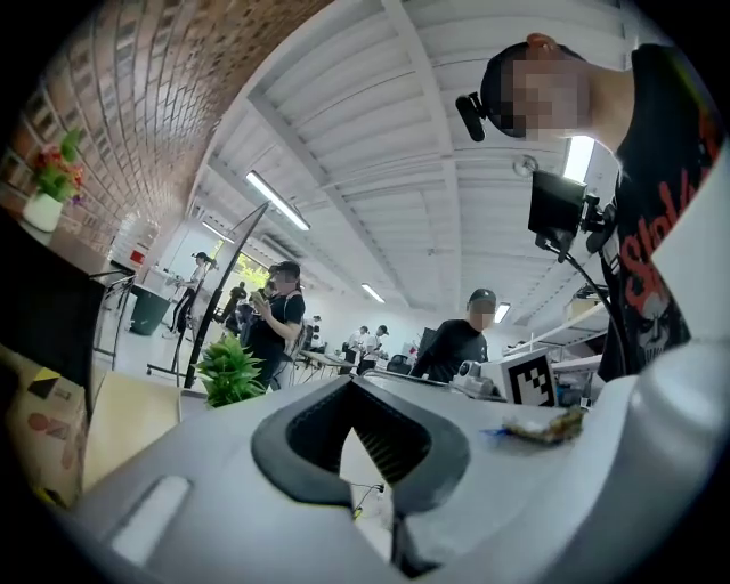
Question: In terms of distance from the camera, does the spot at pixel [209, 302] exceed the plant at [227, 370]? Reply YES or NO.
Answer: YES

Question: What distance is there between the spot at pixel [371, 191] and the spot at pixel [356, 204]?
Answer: My estimate is 0.38 m.

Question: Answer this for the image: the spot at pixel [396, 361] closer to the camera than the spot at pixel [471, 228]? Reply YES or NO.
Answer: NO

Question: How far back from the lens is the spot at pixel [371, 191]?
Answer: 2.09 m, roughly.

